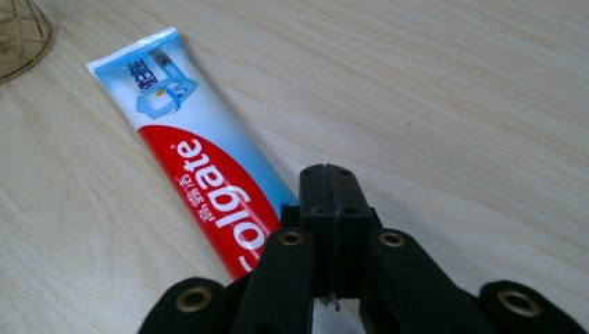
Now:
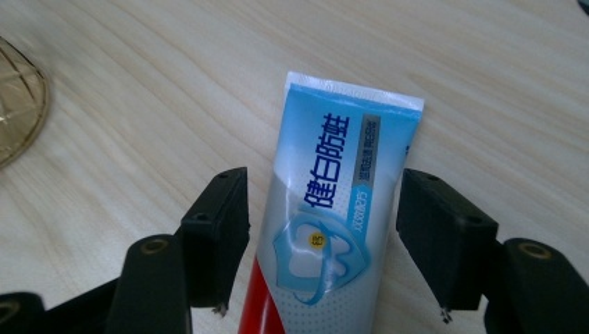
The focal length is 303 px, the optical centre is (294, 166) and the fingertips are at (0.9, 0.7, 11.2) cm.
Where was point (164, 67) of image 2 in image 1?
[136, 21]
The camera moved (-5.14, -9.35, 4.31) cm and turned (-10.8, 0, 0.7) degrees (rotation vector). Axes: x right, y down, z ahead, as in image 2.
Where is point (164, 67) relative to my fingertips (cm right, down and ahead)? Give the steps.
In image 1: (136, 21)
Lens distortion: small
Without the rotation = (136, 21) rotated by (10.8, 0, -0.7) degrees = (115, -55)
Parallax in y = -55 - 67 = -122 px
Pixels from centre = -55 - 166 = -221 px
Depth = (focal length * move down - pixels from centre * move ahead) / parallax = (303 * (-9.35) - (-221) * 4.31) / (-122) = (-2833.05 - (-952.51)) / (-122) = -1880.54 / (-122) = 15.4 cm
Right of the camera = (x - centre x) * depth / focal length = (164 - 294) * 15.4 / 303 = -6.6 cm
Down from the camera = (y - centre y) * depth / focal length = (67 - 166) * 15.4 / 303 = -5.0 cm
From the fingertips = (right, down, depth) - fingertips = (-6.6, -5.0, 15.4) - (0.9, 0.7, 11.2) = (-7.5, -5.7, 4.2) cm
Between the fingers? no
